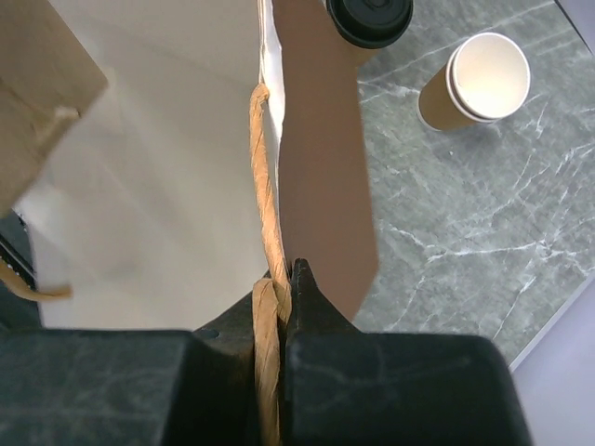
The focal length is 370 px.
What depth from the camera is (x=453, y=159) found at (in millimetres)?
475

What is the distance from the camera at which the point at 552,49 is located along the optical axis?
1.672 ft

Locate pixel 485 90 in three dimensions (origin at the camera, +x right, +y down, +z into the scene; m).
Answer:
(0.185, -0.133, 0.370)

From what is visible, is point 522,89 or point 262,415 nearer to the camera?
point 262,415

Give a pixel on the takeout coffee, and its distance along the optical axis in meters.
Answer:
[370, 17], 0.350 meters

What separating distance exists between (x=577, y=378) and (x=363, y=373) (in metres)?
0.58

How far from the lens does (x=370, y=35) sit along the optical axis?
356 mm

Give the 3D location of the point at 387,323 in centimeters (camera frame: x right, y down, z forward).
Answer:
(10.3, 12.8, 45.2)

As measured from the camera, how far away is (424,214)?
46.6 cm

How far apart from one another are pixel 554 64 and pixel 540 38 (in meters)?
0.04

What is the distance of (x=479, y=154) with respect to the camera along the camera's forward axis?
1.584 feet

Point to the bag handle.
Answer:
[264,185]

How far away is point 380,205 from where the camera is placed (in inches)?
17.90

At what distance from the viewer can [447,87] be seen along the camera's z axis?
1.237ft

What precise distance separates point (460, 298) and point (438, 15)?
0.37m

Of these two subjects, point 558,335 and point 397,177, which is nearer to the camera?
point 397,177

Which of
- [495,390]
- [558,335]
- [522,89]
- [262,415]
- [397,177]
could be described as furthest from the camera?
[558,335]

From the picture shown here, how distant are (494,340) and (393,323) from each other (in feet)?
0.48

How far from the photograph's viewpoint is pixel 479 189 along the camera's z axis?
481mm
